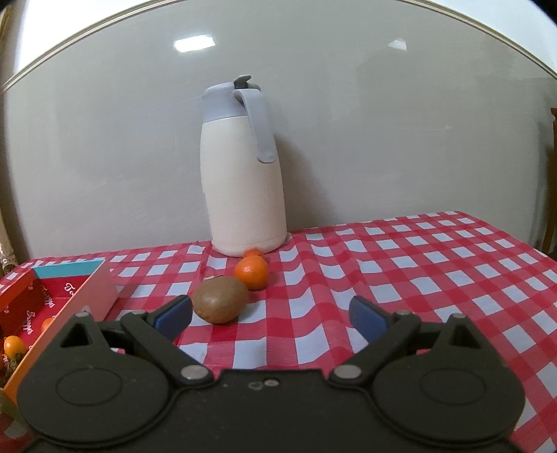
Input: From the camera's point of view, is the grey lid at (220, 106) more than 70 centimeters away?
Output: No
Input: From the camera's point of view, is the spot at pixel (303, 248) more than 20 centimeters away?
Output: Yes
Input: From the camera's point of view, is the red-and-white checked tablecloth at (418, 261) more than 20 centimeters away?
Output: Yes
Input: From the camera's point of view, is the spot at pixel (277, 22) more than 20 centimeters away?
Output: Yes
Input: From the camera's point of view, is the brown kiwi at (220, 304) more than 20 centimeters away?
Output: Yes
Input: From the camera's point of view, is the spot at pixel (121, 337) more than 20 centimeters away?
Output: No
